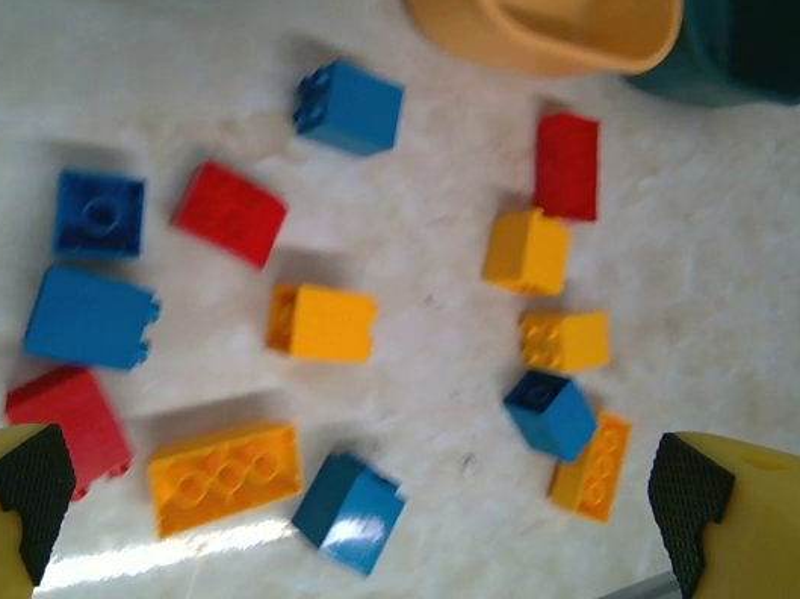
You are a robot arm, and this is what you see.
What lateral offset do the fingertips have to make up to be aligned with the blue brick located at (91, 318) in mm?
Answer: 98 millimeters left
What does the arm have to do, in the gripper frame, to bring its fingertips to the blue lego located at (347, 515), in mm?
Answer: 6 millimeters left, then 154 millimeters down, then 115 millimeters forward
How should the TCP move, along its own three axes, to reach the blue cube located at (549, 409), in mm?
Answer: 104 millimeters right, then 154 millimeters down, then 184 millimeters forward
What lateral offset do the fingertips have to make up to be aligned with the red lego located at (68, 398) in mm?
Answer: 104 millimeters left
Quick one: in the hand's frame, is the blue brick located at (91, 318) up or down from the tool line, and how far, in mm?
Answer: 48 millimeters down
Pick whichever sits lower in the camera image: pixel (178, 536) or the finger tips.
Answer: pixel (178, 536)
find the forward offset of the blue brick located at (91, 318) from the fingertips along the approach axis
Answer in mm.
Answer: roughly 112 millimeters
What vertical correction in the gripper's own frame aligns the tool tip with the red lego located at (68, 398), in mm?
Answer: 71 millimeters down
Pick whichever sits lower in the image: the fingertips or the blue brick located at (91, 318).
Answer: the fingertips
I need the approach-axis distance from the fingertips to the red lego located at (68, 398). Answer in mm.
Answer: roughly 95 millimeters
